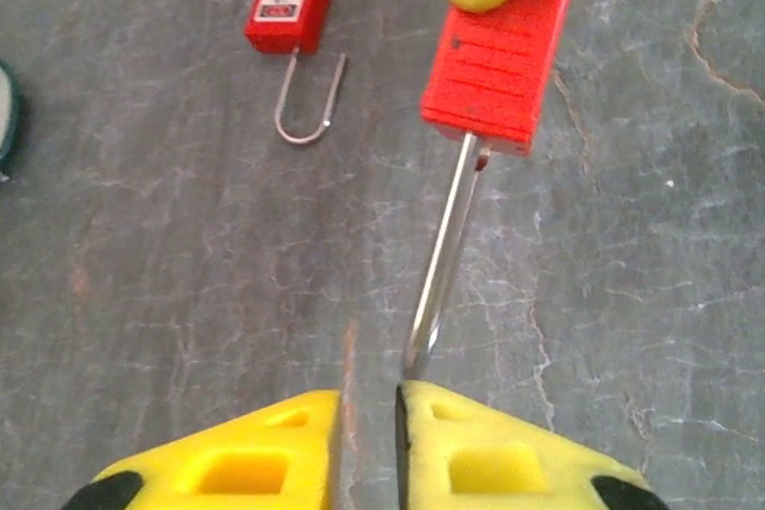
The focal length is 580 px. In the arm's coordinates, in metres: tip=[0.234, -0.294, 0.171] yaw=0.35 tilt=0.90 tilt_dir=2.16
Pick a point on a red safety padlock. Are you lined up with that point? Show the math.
Red safety padlock: pixel (286, 18)
Where the gripper would land if lowered straight down: (484, 437)
Offset right in the image ≈ -0.086 m
Offset up in the image ≈ 0.216 m
Image right, in the arm's axes = (cos(yaw), sin(yaw)) = (cos(0.35), sin(0.35)) = (0.939, 0.343)
Image up, in the arm's axes = (-sin(yaw), cos(yaw)) = (-0.343, 0.939)
Move = offset right × image right + offset up × image up = -0.086 × (0.939, 0.343) + 0.216 × (-0.343, 0.939) = (-0.155, 0.173) m
Goal = tip + move = (0.234, -0.294) + (-0.155, 0.173) = (0.079, -0.121) m
Distance to move = √((-0.155)² + 0.173²) = 0.232 m
Lined up (within 0.02 m)? 0.232 ≥ 0.02, so no
